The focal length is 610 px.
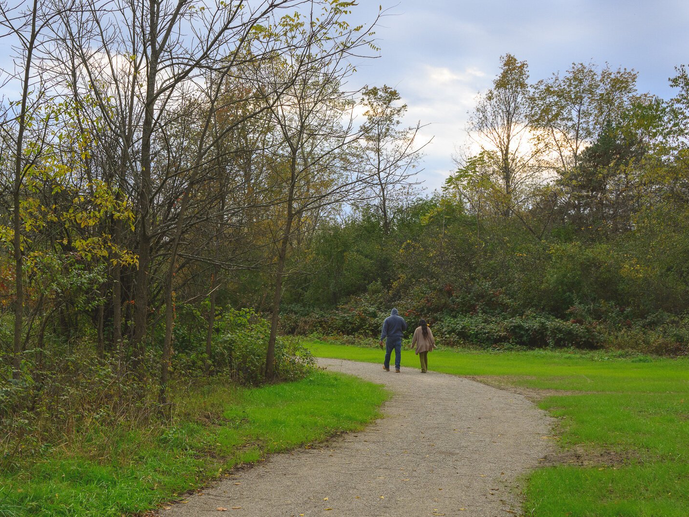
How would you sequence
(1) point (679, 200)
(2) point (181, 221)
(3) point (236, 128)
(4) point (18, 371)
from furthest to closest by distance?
(1) point (679, 200) → (3) point (236, 128) → (2) point (181, 221) → (4) point (18, 371)

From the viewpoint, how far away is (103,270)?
9863 millimetres

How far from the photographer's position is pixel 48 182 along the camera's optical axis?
30.2 ft

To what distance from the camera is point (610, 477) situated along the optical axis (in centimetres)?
669

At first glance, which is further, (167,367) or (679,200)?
(679,200)

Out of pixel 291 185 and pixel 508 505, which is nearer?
pixel 508 505

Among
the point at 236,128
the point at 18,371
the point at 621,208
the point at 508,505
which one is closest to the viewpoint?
the point at 508,505

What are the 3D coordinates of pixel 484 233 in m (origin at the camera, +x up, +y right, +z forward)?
(1.54, 8.55, 36.96)

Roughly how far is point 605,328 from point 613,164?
11971 mm

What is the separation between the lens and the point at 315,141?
43.8 ft

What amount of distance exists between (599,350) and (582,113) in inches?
745

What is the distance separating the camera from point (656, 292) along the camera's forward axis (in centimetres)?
2761

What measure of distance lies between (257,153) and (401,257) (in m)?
28.0

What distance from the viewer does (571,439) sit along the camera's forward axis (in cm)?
894

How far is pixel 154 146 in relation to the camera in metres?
10.6

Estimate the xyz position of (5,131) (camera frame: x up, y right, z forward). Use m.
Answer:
(1.57, -4.18, 7.62)

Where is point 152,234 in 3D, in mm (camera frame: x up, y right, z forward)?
(370, -2989, 9560)

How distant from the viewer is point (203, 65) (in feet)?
27.2

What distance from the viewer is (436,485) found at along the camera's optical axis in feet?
22.1

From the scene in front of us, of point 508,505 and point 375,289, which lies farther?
point 375,289

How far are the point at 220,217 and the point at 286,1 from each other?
4497 millimetres

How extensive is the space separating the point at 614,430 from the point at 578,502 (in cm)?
377

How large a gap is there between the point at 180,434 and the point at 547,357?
19377mm
